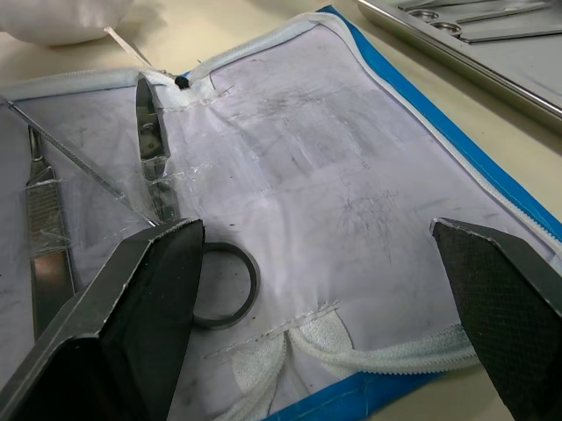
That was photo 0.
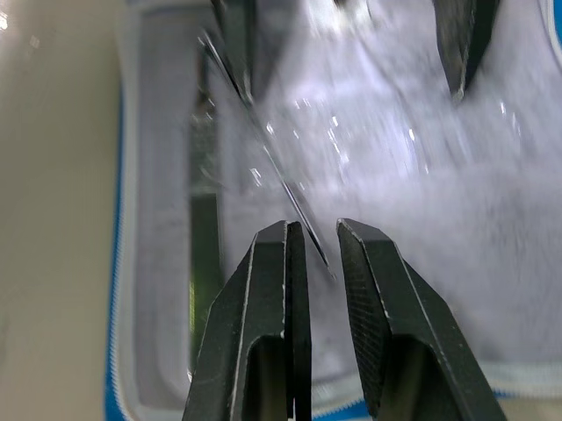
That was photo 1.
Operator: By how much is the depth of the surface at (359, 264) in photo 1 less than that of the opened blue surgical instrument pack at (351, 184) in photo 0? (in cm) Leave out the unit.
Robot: 4.5
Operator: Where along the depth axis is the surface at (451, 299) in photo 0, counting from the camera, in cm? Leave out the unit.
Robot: 9.5
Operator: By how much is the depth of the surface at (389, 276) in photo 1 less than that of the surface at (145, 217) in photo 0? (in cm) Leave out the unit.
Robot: 4.4
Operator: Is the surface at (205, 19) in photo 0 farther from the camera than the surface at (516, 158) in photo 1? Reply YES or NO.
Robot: YES
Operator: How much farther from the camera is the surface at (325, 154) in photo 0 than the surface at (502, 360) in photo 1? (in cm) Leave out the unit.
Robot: 2.8
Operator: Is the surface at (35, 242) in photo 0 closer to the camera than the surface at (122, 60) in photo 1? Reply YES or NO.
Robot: YES
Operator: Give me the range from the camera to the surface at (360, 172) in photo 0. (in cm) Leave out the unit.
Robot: 12.4
